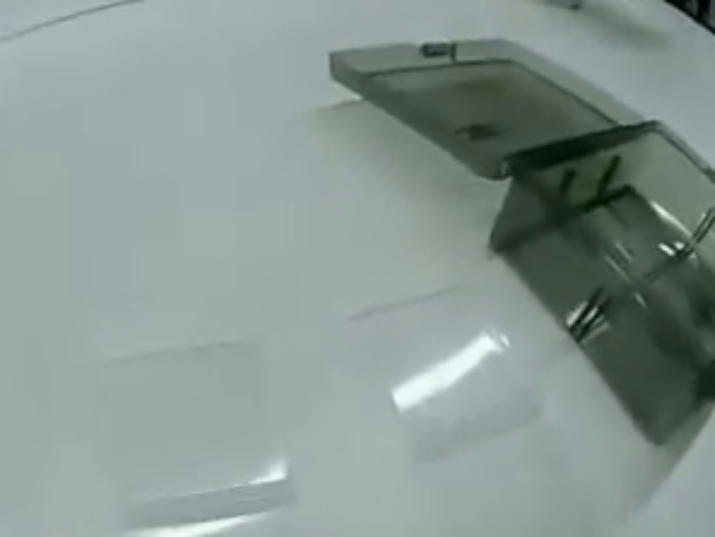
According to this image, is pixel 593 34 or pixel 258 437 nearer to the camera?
pixel 258 437

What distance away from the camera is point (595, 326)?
20.0 cm

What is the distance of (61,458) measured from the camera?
0.12 m

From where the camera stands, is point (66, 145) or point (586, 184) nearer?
point (66, 145)

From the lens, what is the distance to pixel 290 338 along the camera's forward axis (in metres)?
0.17

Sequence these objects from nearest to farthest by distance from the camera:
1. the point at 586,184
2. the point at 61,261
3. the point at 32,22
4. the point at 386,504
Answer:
the point at 386,504
the point at 61,261
the point at 586,184
the point at 32,22

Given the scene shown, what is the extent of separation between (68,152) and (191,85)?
87 mm

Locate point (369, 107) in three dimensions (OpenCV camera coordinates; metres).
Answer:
(0.010, -0.092, 0.282)

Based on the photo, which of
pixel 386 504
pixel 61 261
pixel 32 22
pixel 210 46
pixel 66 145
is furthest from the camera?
pixel 32 22

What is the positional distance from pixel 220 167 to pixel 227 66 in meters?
0.11

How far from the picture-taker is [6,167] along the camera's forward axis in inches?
8.16

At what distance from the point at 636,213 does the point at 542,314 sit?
0.427ft

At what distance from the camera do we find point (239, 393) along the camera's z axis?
0.15 m

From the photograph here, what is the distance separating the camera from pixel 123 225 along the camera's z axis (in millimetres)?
190

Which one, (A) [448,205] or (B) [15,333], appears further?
(A) [448,205]

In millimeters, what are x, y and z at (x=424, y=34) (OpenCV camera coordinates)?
(66, -194, 392)

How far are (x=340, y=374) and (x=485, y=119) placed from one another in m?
0.15

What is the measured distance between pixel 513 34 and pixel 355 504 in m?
0.47

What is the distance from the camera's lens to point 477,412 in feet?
0.53

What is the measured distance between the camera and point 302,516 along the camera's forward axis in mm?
128

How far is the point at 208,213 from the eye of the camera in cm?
20.1

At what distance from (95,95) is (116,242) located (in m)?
0.14

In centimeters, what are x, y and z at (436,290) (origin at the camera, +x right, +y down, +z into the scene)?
(3.1, 0.7, 19.5)
